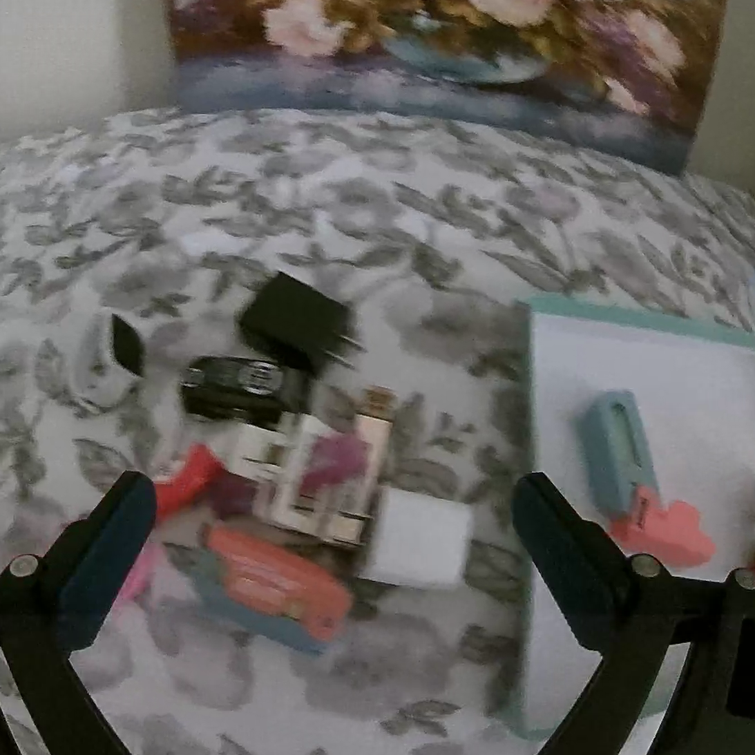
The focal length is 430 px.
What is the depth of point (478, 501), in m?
0.194
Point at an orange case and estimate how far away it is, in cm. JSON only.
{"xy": [276, 577], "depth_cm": 16.1}
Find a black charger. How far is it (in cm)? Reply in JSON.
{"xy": [296, 318], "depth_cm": 22.4}
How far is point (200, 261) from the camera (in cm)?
28.4
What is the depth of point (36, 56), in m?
0.383
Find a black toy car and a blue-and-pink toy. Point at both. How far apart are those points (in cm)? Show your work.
Black toy car: at (237, 391), depth ≈ 20.5 cm
Blue-and-pink toy: at (619, 450), depth ≈ 17.9 cm
Difference in the image plane ≈ 19.9 cm
Depth difference = 20.5 − 17.9 = 2.6 cm
Distance = √(difference in the image plane² + depth difference²) = √(19.9² + 2.6²) = 20.1 cm
